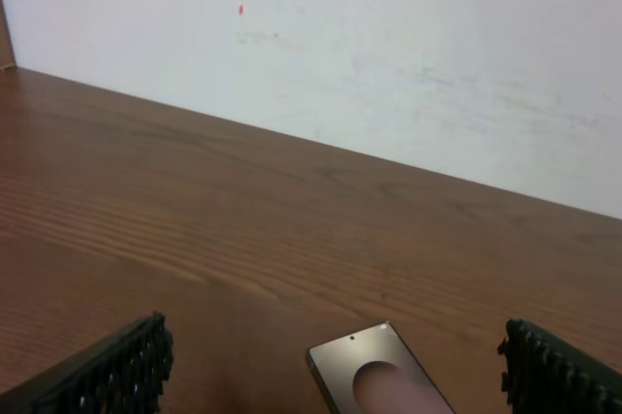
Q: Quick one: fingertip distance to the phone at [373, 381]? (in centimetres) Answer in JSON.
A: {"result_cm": 19.1}
